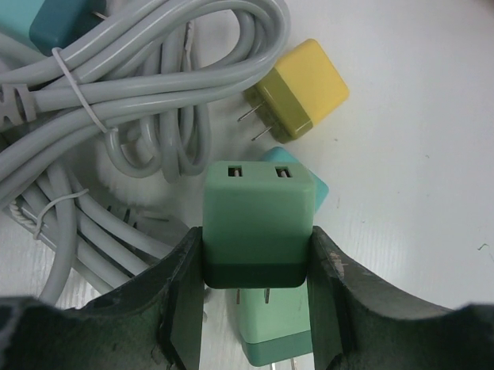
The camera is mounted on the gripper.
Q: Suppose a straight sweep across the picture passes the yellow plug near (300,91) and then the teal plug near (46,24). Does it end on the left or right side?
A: Left
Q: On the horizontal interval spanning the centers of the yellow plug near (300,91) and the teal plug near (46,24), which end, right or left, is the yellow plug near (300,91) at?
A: Right
